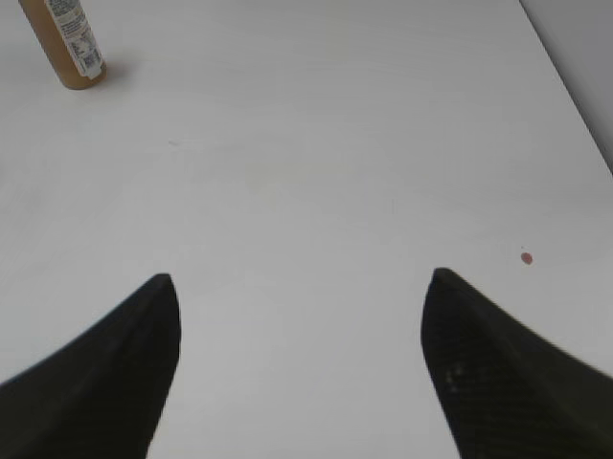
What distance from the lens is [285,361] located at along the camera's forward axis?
32.9 centimetres

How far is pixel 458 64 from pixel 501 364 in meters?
0.491

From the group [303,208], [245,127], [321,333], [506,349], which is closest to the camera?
[506,349]

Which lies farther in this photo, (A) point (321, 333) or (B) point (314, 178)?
(B) point (314, 178)

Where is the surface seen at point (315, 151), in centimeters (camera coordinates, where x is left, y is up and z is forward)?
(-0.7, 5.8, 44.5)

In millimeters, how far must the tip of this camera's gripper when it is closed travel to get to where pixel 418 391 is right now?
228

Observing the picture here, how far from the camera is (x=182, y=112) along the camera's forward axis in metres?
0.482

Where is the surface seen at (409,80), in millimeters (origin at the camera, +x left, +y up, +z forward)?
(-107, 140, 502)

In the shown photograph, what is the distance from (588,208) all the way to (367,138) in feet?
0.654

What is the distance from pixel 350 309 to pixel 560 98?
12.59 inches

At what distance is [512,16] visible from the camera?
564mm

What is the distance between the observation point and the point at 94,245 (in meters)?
0.389

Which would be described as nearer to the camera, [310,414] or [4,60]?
[310,414]

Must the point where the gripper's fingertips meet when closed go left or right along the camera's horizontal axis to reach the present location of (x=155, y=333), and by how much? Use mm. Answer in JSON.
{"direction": "left", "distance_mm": 32}

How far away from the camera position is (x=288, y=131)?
46.2 centimetres

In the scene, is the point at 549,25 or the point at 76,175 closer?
the point at 76,175

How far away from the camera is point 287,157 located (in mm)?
442

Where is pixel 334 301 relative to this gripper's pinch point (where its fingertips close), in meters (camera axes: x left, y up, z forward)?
(-0.021, -0.042, 0.233)

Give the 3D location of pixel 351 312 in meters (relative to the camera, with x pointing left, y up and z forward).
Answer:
(-0.032, -0.074, 0.349)

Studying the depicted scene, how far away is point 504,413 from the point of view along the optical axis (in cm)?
8.0

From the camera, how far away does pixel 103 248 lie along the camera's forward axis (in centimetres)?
38.7

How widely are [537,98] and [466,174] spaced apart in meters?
0.133

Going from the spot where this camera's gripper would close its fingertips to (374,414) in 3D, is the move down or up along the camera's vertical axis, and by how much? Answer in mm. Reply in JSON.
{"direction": "down", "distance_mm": 106}

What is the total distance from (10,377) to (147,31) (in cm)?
40.9

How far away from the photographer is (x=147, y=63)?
52.9 cm

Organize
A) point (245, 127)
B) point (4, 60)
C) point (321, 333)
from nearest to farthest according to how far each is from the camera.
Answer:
point (321, 333) → point (245, 127) → point (4, 60)

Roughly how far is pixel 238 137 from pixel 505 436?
1.337 feet
